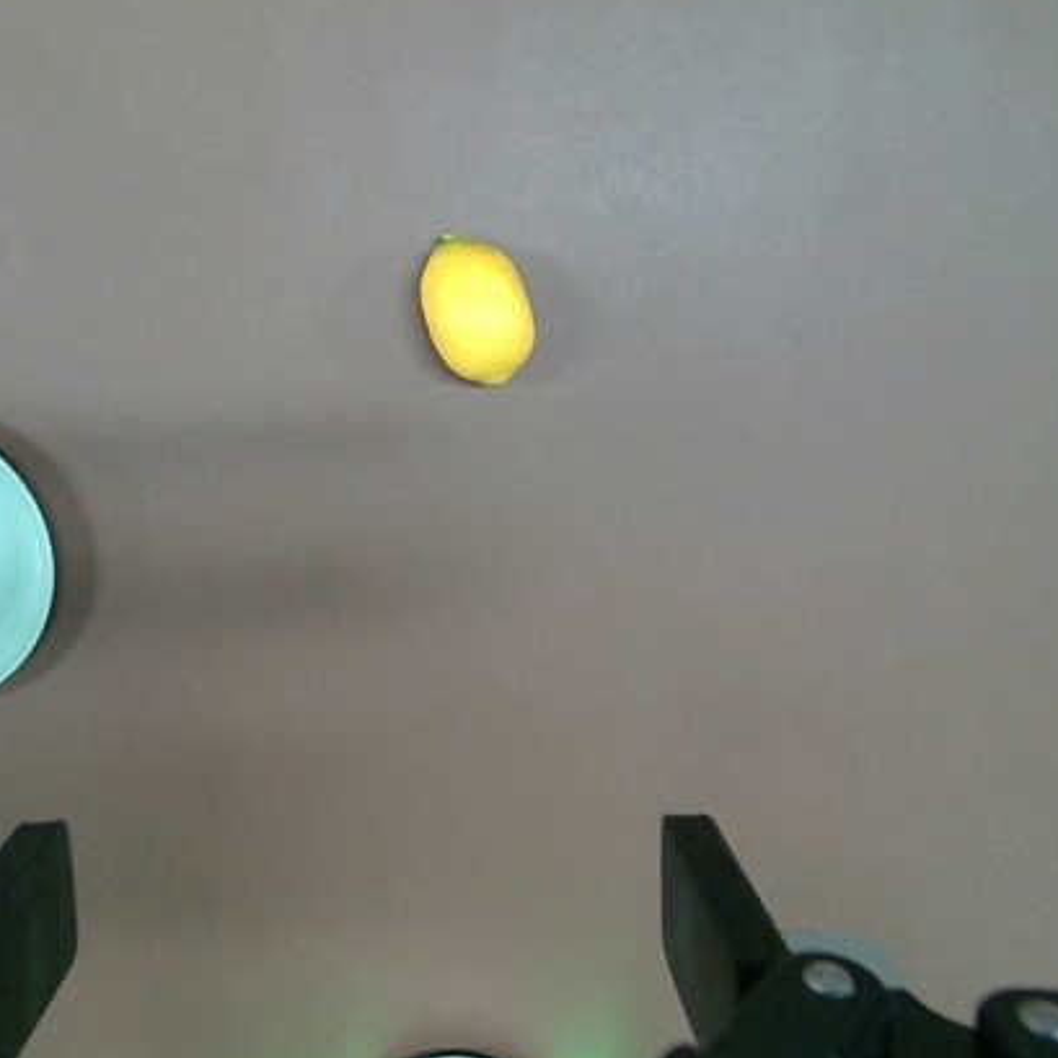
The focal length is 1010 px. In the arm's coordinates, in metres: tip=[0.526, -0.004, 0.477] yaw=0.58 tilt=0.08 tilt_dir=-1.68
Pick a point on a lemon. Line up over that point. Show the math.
Lemon: at (477, 314)
Spot straight below the gripper: (451, 426)
Gap right in the picture ≈ 0.017 m
Gap up in the picture ≈ 0.071 m
Picture right, in the arm's axes = (cos(yaw), sin(yaw)) = (cos(0.58), sin(0.58)) = (0.836, 0.548)
Picture up, in the arm's axes = (-sin(yaw), cos(yaw)) = (-0.548, 0.836)
Move = gap right · picture right + gap up · picture up = 0.017 · (0.836, 0.548) + 0.071 · (-0.548, 0.836) = (-0.025, 0.069) m
Goal = tip + move = (0.526, -0.004) + (-0.025, 0.069) = (0.501, 0.065) m
Distance to move = √((-0.025)² + 0.069²) = 0.073 m
Lined up already (within 0.02 m)? 0.073 ≥ 0.02, so no
